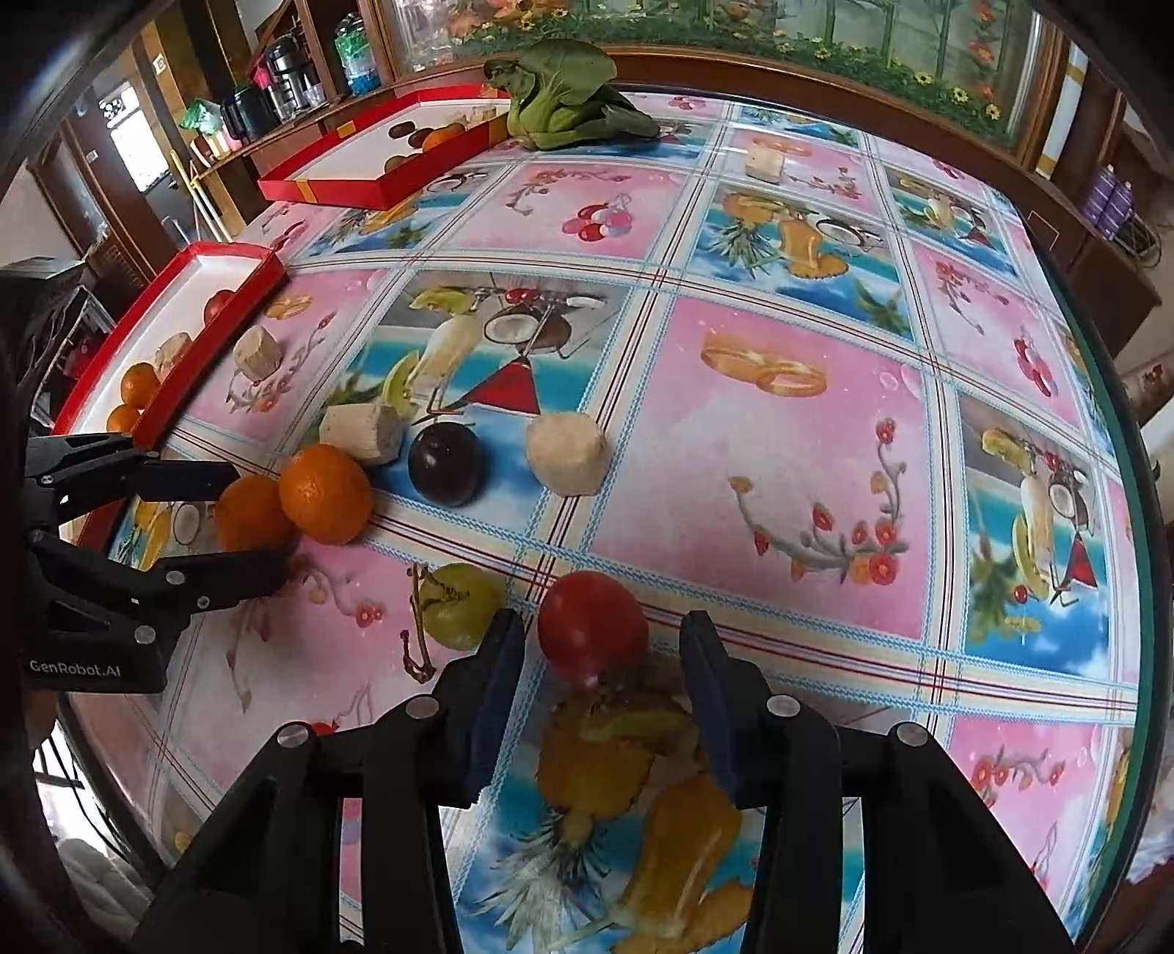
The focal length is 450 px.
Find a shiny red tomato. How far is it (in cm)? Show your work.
Location: (593, 627)
Edges: (541, 649), (636, 601)
Span in pixels = √((636 - 541)² + (649 - 601)²) = 106 px
Real span ≈ 2.6 cm
Depth = focal length · real span / span in pixels = 450 · 2.6 / 106 = 11.0 cm
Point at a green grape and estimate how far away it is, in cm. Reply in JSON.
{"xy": [462, 597], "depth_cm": 12.1}
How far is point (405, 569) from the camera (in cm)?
14.7
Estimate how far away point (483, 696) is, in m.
0.08
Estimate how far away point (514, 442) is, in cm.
16.6
